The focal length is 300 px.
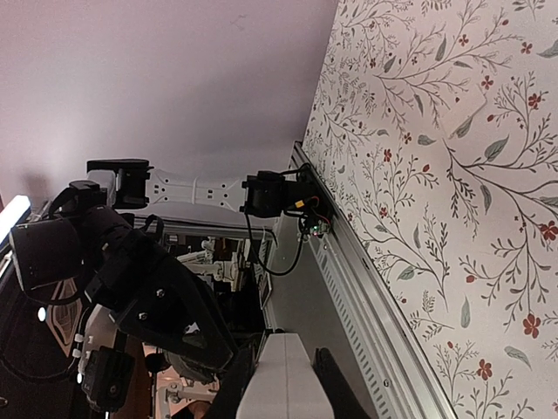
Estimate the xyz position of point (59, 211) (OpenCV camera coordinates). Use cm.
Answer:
(-22.7, 0.3, 24.9)

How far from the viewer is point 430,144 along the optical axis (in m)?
0.299

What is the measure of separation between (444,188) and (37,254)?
38.2cm

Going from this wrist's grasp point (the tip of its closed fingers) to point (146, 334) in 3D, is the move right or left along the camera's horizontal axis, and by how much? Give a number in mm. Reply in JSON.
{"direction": "left", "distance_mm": 91}

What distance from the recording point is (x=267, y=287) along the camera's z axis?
3.105 feet

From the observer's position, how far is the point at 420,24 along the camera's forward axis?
303 mm

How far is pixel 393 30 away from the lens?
14.23 inches

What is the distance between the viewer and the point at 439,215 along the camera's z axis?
282mm

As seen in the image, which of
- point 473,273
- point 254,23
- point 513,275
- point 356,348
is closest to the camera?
point 513,275

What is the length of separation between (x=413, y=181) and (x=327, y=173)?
0.256 meters

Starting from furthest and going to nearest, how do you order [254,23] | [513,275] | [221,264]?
[221,264], [254,23], [513,275]

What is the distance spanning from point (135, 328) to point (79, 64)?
27.23 inches

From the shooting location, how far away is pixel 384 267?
0.369 metres

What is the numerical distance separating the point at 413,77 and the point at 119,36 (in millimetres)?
627

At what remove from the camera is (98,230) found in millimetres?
234

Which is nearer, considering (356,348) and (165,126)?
(356,348)

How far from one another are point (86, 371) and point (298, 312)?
53.4 centimetres

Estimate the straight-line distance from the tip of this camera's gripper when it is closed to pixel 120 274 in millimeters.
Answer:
143

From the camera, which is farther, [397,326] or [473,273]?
[397,326]

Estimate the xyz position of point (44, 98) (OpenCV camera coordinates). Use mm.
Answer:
(-613, -285, 566)

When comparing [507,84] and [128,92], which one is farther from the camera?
[128,92]

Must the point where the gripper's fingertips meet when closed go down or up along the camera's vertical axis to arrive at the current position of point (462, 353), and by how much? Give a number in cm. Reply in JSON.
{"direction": "down", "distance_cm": 8.4}

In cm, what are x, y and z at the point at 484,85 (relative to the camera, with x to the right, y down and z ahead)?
(19.3, -11.7, 22.0)

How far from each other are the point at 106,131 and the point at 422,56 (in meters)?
0.714

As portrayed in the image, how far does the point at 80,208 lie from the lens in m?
0.258

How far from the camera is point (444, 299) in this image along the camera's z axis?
0.261 m

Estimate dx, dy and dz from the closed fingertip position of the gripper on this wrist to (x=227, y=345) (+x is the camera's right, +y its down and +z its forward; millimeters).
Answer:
(-35, 35, 82)
